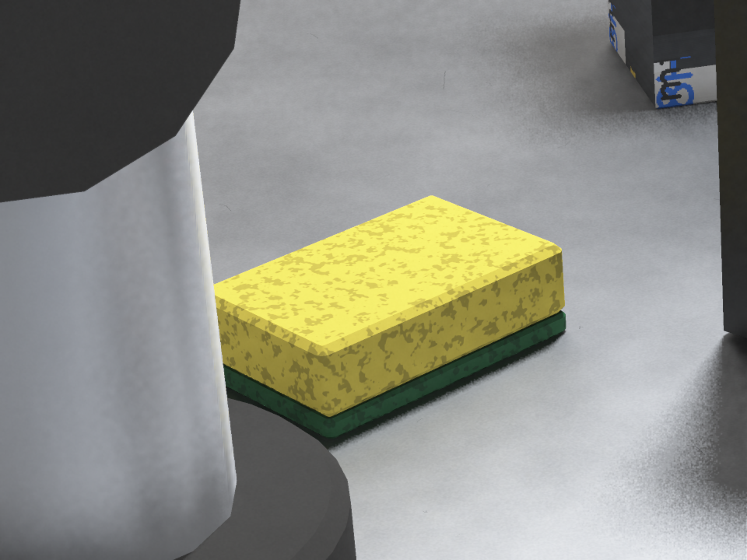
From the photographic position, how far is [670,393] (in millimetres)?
706

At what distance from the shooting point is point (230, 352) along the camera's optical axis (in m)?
0.72

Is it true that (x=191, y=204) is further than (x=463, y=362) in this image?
No

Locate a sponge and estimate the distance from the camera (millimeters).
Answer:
(387, 313), 702 millimeters

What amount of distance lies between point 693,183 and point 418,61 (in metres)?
0.15

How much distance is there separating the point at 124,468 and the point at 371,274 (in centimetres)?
17.3

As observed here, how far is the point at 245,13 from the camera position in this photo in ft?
3.32

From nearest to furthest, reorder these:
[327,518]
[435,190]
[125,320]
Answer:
[125,320] → [327,518] → [435,190]

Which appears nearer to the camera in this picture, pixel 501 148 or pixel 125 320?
pixel 125 320

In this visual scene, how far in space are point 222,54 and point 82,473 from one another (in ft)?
0.34

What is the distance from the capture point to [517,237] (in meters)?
0.74

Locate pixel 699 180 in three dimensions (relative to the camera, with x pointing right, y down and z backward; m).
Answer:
(0.102, -0.031, -0.832)

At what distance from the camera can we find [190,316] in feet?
1.87

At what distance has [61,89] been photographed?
0.51 m

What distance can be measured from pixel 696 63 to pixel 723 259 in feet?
0.57

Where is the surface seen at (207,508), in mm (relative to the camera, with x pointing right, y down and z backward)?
(-37, 50, -586)

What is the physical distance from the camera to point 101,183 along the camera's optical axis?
1.771 ft

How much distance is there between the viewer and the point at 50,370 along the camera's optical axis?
0.55m
